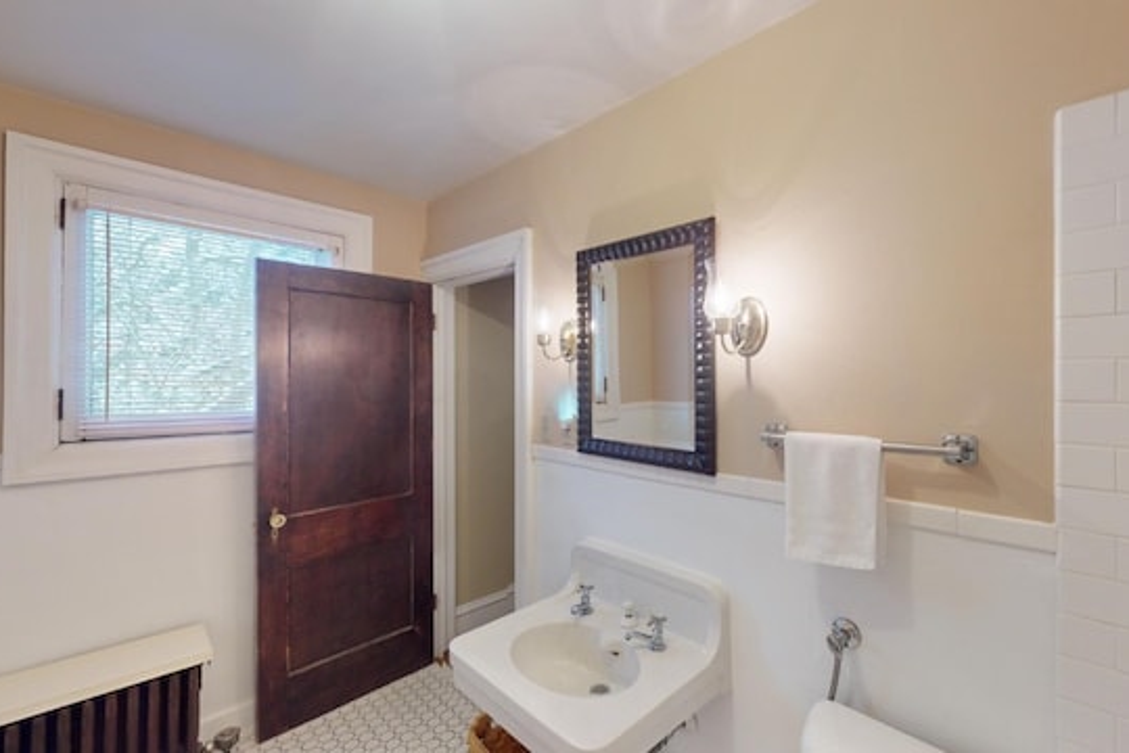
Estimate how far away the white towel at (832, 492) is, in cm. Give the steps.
Endpoints: (832, 434), (832, 567)
True size ≈ 30.3 cm
Apparent size = 567 − 434 = 133 px
Focal length ≈ 530 px
Depth = focal length × true size ÷ apparent size = 530 × 30.3 ÷ 133 = 120.7 cm
